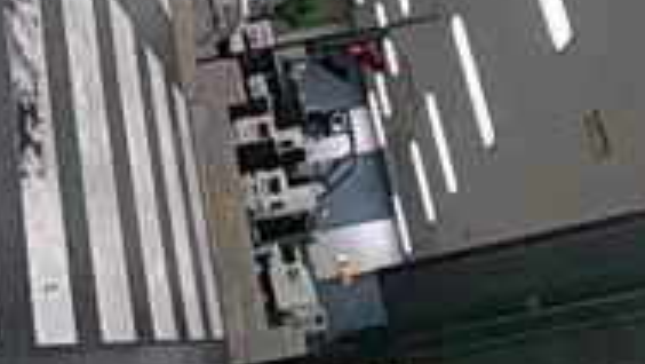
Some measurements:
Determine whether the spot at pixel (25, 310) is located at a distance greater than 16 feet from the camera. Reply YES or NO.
NO
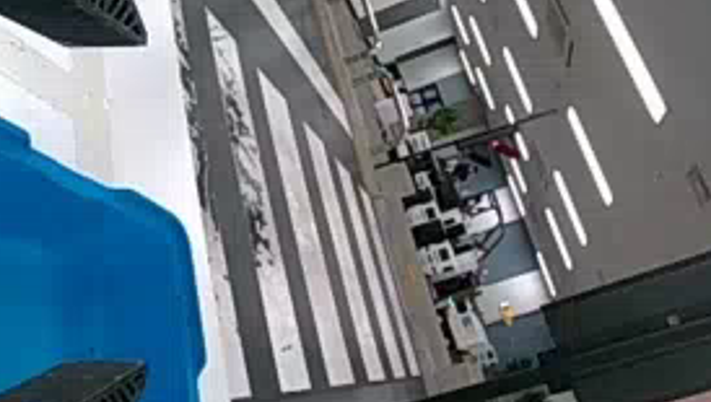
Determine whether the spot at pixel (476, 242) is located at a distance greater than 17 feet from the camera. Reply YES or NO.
YES
